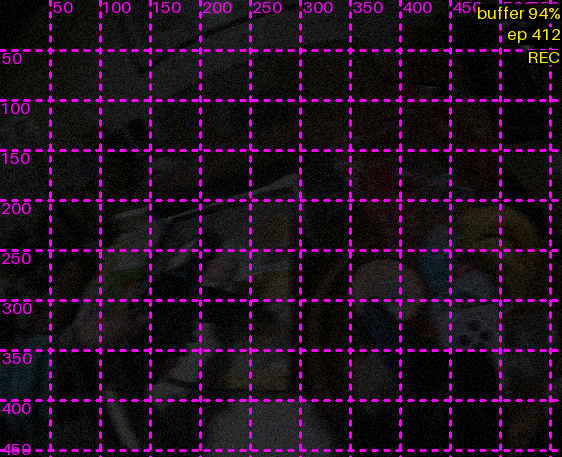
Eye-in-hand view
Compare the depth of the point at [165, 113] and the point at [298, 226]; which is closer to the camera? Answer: the point at [298, 226]
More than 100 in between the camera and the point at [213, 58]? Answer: no
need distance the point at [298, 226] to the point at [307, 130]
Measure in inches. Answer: around 34 in
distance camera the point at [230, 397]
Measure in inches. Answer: around 10 in
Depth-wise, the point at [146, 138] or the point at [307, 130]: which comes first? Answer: the point at [307, 130]
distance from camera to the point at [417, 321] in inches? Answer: around 6 in
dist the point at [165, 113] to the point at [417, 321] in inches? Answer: around 76 in
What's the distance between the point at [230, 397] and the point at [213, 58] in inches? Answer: around 76 in
